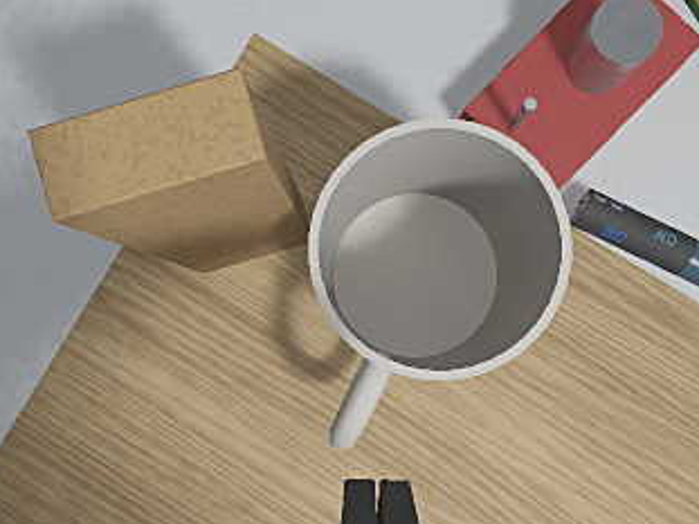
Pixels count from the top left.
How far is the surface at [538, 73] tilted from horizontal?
0°

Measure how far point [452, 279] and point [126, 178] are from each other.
190 mm

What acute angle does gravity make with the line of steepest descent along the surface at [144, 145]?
90°

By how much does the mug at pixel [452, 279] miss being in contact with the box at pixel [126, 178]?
9 mm

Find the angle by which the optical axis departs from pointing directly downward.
5°

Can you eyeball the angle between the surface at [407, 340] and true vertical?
90°

